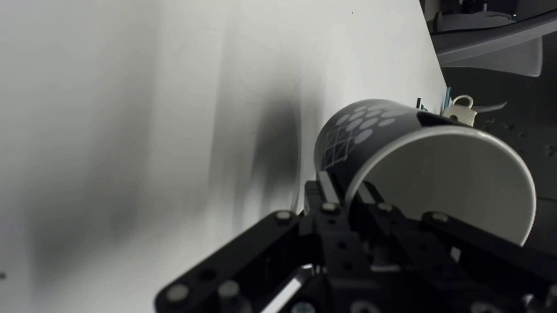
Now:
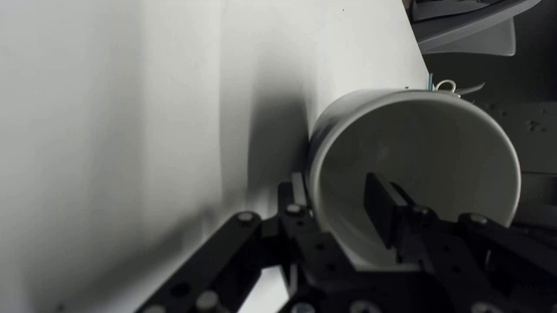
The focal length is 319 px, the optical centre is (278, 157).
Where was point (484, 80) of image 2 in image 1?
[505, 99]
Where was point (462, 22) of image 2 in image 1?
[487, 39]
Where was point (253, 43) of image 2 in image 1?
[262, 42]
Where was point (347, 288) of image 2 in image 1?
on the gripper
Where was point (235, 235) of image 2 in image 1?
on the gripper
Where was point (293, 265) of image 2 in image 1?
on the gripper
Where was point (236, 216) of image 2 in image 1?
on the gripper
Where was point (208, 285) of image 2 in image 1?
on the gripper
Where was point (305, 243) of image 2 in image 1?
on the gripper
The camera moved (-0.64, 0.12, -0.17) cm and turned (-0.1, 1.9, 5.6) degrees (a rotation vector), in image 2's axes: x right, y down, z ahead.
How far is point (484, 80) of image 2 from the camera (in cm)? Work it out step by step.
In image 1: (505, 99)
Lens distortion: small
Corrected for the turn = (505, 99) rotated by (0.1, -1.9, -5.6) degrees = (483, 79)
Shift in x = 483 − 484 = -1 px, too small to triangulate
Depth ≈ 244.7 cm
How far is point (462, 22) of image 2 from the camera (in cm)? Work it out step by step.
In image 1: (487, 39)
Lens distortion: small
Corrected for the turn = (487, 39) rotated by (0.1, -1.9, -5.6) degrees = (460, 22)
Shift in x = 460 − 462 = -2 px, too small to triangulate
Depth ≈ 120.4 cm
